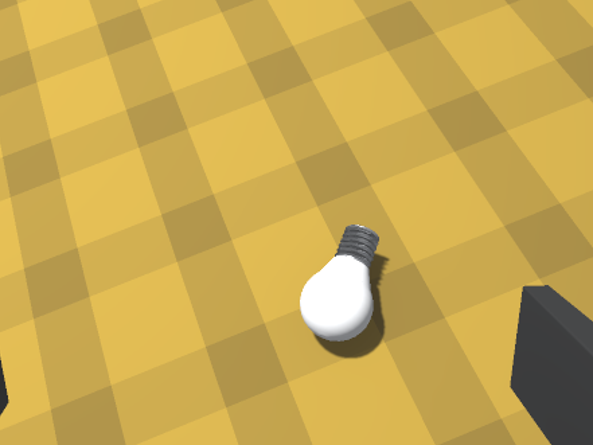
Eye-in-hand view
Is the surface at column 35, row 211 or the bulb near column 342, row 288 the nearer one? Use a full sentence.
When the surface at column 35, row 211 and the bulb near column 342, row 288 are compared by distance to the camera, the closer is the bulb near column 342, row 288.
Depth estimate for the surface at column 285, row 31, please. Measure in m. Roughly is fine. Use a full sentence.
Relative to the camera, the surface at column 285, row 31 sits at a depth of 0.25 meters.
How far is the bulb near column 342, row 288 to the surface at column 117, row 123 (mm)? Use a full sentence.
The 3D distance between the bulb near column 342, row 288 and the surface at column 117, row 123 comes to 123 millimeters.
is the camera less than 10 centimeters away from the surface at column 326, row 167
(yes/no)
no
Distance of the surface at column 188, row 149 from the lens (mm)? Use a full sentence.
Along the camera's viewing axis, the surface at column 188, row 149 is 231 millimeters out.
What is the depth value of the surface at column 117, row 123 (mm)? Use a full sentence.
The estimated depth of the surface at column 117, row 123 from the camera is 240 millimeters.
